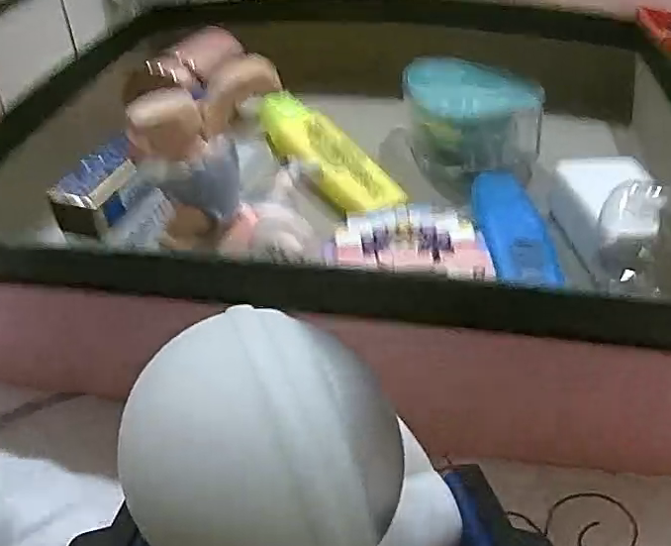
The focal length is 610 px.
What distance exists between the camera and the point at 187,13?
1.061ft

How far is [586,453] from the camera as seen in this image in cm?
14.3

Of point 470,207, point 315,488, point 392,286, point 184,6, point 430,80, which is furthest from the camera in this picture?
point 184,6

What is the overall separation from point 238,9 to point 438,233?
20.8 centimetres

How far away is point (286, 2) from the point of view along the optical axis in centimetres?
31.3

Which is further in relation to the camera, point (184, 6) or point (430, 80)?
point (184, 6)

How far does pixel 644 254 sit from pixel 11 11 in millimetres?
1078

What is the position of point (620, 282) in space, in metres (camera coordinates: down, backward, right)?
(0.002, -0.174, 0.088)

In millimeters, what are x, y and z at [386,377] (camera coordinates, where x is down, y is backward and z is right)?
(24, -140, 12)

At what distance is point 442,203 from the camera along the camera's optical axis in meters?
0.239

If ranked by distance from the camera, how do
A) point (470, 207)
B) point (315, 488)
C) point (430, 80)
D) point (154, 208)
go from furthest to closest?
point (430, 80), point (470, 207), point (154, 208), point (315, 488)

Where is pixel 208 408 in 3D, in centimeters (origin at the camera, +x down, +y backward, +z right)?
(1.7, -7.5, -1.6)

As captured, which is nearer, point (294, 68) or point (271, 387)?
point (271, 387)

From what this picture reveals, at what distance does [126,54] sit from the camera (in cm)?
30.7

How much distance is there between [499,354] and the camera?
5.05 inches

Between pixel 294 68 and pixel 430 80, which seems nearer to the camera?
pixel 430 80

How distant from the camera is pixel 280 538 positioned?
0.070m

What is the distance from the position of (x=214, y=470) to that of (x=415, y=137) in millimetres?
214

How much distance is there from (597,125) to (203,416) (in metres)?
0.284

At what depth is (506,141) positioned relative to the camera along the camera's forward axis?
0.234m

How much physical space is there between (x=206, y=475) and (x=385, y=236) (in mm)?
122

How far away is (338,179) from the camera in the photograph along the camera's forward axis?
233 mm

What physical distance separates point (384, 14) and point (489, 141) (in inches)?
4.63
